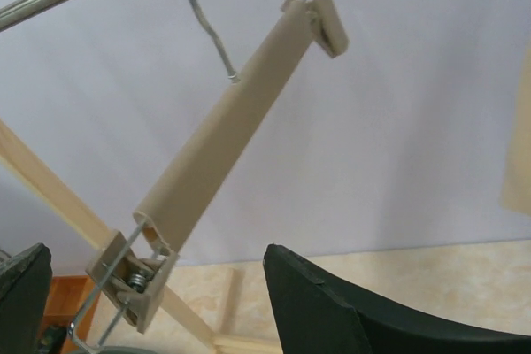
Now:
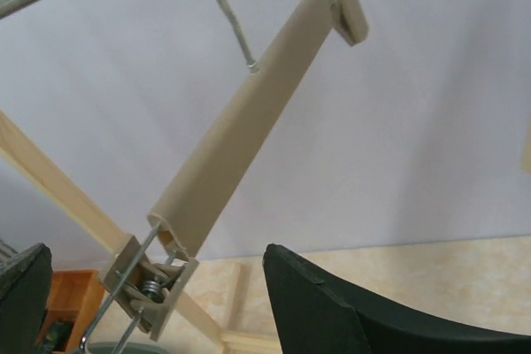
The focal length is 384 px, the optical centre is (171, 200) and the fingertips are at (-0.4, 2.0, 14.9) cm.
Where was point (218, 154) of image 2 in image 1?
[200, 157]
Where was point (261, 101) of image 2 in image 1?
[242, 109]
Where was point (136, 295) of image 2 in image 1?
[122, 287]
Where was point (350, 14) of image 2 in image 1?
[330, 28]
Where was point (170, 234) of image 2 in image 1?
[154, 231]
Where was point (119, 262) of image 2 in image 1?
[106, 255]
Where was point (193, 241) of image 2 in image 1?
[176, 238]
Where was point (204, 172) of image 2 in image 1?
[187, 173]
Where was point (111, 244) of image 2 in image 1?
[100, 242]
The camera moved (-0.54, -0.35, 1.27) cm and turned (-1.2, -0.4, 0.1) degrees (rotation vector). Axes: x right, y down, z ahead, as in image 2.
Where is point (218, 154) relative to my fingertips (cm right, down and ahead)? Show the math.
Same point in image 1: (200, 157)
Lens distortion: small
With the camera's turn undone = (200, 157) rotated by (1.2, 0.4, -0.1) degrees = (203, 149)
Disparity in x = 203 - 218 = -15 px
Pixels from centre = 203 - 171 = 32 px
Depth = (focal length * move right - pixels from centre * move ahead) / disparity = (384 * (-0.54) - 32 * 1.27) / (-15) = (-207.36 - 40.64) / (-15) = -248 / (-15) = 16.5 cm
Right of the camera = (x - centre x) * depth / focal length = (218 - 171) * 16.5 / 384 = 2.0 cm
Down from the camera = (y - centre y) * depth / focal length = (154 - 200) * 16.5 / 384 = -2.0 cm
From the fingertips = (right, down, depth) - fingertips = (2.0, -2.0, 16.5) - (-0.4, 2.0, 14.9) = (2.4, -4.0, 1.6) cm
Between the fingers? no
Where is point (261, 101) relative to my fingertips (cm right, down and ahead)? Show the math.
Same point in image 1: (242, 109)
Lens distortion: small
With the camera's turn undone = (242, 109) rotated by (1.2, 0.4, -0.1) degrees = (245, 100)
Disparity in x = 245 - 261 = -16 px
Pixels from centre = 245 - 171 = 74 px
Depth = (focal length * move right - pixels from centre * move ahead) / disparity = (384 * (-0.54) - 74 * 1.27) / (-16) = (-207.36 - 93.98) / (-16) = -301.34 / (-16) = 18.8 cm
Right of the camera = (x - centre x) * depth / focal length = (261 - 171) * 18.8 / 384 = 4.4 cm
Down from the camera = (y - centre y) * depth / focal length = (101 - 200) * 18.8 / 384 = -4.8 cm
From the fingertips = (right, down, depth) - fingertips = (4.4, -4.8, 18.8) - (-0.4, 2.0, 14.9) = (4.8, -6.8, 3.9) cm
Between the fingers? no
